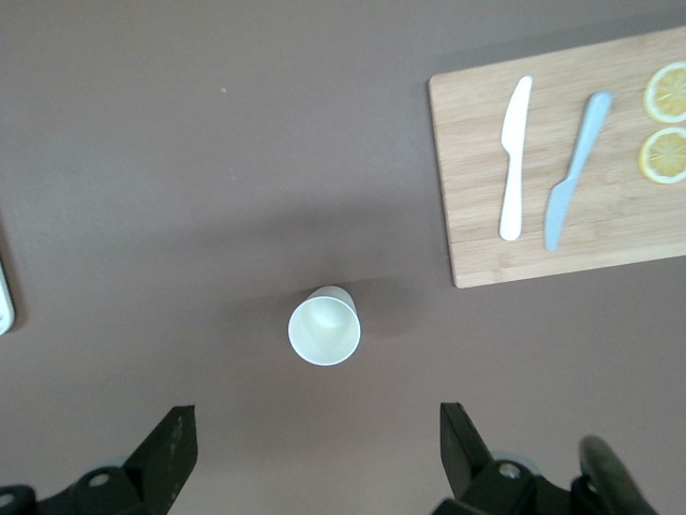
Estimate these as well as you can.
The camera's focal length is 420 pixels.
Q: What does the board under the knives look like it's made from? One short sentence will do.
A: It looks like it's made of light-coloured wood or bamboo.
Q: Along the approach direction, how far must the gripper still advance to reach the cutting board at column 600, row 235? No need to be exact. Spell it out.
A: thirty-one centimetres
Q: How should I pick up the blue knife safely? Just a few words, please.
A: Grip it by the handle.
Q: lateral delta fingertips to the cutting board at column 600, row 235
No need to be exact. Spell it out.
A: thirty centimetres to the right
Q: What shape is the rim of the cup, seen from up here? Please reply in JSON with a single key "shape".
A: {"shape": "round"}
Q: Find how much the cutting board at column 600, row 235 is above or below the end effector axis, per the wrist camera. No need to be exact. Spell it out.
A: five centimetres up
